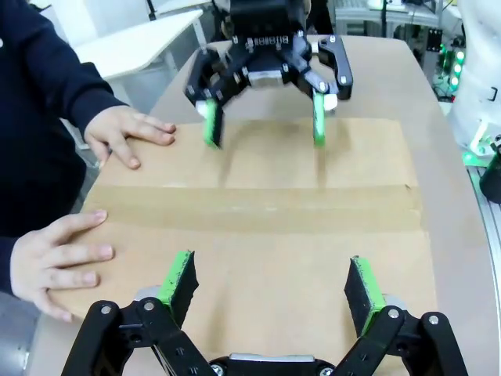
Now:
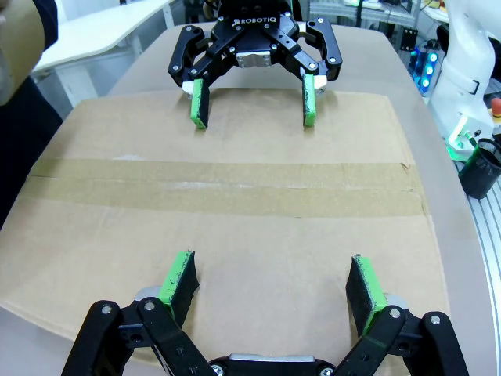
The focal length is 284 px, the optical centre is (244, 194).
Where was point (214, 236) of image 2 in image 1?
[245, 251]
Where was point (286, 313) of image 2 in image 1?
[299, 312]
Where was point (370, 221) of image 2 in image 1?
[373, 238]
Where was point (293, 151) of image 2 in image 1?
[311, 178]
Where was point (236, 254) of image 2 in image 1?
[263, 266]
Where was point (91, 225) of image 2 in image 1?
[146, 243]
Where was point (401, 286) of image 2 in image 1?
[396, 292]
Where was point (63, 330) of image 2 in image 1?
hidden
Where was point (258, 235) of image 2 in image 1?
[280, 251]
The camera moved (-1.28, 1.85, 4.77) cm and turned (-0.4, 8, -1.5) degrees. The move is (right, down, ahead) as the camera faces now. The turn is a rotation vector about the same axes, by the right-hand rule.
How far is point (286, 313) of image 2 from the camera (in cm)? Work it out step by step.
Match in image 1: (299, 312)
Lens distortion: too large to triangulate
Depth ≈ 14.9 cm
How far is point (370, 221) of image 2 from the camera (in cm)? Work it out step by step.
Match in image 1: (373, 238)
Lens distortion: too large to triangulate
Depth ≈ 18.4 cm
